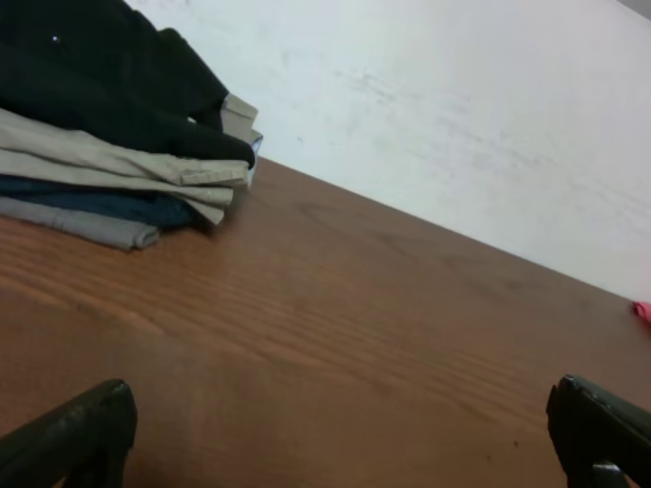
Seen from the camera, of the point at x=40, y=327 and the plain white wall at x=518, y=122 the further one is the plain white wall at x=518, y=122.
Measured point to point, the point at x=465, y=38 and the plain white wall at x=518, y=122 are 5.4 inches apart.
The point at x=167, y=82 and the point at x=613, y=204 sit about 25.2 inches from each other.
